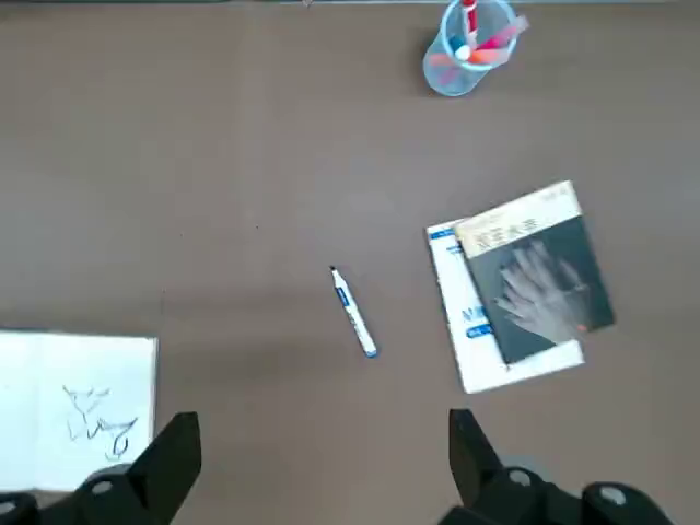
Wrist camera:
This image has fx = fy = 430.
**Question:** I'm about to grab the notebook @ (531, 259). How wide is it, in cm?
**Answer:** I'd say 16.3 centimetres.

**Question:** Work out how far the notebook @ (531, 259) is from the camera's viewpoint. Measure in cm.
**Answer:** It's roughly 56.9 centimetres from the lens.

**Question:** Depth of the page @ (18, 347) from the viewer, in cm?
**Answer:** Looks like 55.2 centimetres.

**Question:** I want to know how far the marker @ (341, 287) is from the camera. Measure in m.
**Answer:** It's about 0.581 metres away.

